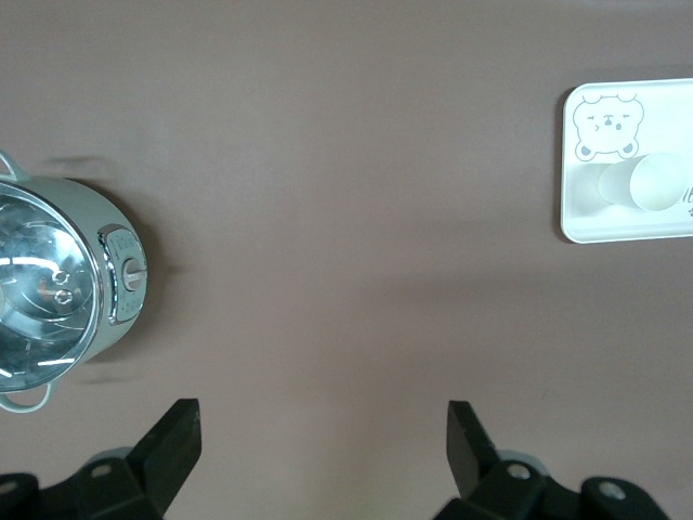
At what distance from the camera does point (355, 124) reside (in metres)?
0.58

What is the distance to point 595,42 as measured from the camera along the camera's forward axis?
0.57m

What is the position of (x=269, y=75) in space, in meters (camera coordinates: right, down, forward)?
(-0.108, -0.254, 0.560)

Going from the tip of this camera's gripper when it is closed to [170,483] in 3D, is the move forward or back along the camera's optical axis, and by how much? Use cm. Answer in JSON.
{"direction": "back", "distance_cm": 3.5}

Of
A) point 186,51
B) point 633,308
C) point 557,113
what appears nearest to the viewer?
point 186,51

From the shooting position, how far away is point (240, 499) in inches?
26.06

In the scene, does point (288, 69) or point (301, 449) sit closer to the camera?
point (288, 69)

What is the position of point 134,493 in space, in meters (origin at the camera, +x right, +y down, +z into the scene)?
(-0.052, 0.055, 0.101)

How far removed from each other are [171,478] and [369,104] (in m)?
0.53

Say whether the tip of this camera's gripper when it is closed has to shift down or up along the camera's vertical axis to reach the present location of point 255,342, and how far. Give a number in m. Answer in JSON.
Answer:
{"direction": "down", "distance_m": 0.053}

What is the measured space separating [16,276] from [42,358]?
10.8cm

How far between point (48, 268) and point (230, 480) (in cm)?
40.8

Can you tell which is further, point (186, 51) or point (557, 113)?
point (557, 113)

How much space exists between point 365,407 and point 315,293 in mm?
196

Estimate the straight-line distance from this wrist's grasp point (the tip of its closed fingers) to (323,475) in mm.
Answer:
566

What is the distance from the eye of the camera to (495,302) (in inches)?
24.70

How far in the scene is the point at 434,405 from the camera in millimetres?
650

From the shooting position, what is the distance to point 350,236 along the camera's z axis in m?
0.60

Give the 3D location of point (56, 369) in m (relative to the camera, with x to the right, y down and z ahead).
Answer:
(-0.348, 0.125, 0.494)

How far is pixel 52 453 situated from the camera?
2.082 feet

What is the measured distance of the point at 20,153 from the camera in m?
0.56

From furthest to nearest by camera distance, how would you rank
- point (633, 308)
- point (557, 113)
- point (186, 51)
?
point (633, 308) → point (557, 113) → point (186, 51)

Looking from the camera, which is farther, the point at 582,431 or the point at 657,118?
the point at 582,431

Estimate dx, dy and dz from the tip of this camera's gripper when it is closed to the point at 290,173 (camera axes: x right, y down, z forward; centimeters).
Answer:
(-7.2, -18.8, 41.8)

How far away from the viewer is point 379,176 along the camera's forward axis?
0.59 meters

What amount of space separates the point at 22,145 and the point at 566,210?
2.496ft

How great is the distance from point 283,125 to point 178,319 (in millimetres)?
315
